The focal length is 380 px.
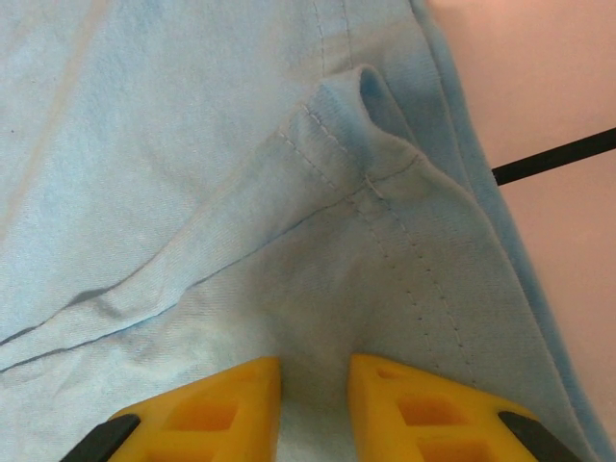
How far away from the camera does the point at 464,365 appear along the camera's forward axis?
86 millimetres

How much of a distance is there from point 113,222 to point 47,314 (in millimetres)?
49

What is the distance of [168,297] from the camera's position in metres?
0.12

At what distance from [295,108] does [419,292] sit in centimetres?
5.4

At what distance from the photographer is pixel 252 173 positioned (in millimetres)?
101

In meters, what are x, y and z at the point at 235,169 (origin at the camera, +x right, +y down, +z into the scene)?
(-0.020, -0.018, 0.104)

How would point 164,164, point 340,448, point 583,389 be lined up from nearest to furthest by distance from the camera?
point 583,389, point 340,448, point 164,164

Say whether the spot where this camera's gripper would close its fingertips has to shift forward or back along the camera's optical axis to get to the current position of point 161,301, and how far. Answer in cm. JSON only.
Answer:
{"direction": "forward", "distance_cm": 2.3}

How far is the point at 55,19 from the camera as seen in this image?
138 mm

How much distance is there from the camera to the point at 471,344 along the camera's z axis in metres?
0.09

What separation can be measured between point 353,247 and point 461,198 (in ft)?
0.09

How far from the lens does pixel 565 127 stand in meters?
0.08

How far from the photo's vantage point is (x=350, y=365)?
90mm

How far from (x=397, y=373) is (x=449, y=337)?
17 millimetres

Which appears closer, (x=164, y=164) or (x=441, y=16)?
(x=441, y=16)

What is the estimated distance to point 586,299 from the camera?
76mm

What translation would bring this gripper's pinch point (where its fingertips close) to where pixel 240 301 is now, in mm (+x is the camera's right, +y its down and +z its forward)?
(-20, -16, 10)

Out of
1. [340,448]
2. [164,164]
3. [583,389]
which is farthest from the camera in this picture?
[164,164]

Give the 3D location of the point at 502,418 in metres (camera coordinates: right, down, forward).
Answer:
(0.031, 0.030, 0.061)

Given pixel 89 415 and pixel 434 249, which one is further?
pixel 89 415

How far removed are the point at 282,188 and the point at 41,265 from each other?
10.6 cm

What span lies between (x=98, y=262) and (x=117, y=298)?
0.02m

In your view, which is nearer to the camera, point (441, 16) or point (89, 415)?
point (441, 16)

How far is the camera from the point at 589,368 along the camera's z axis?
0.08 meters

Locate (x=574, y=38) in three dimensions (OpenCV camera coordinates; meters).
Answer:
(0.054, -0.040, 0.077)

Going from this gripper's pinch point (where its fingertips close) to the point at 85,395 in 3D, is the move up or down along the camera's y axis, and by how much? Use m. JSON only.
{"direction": "down", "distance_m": 0.022}

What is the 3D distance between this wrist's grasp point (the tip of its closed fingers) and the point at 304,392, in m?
0.01
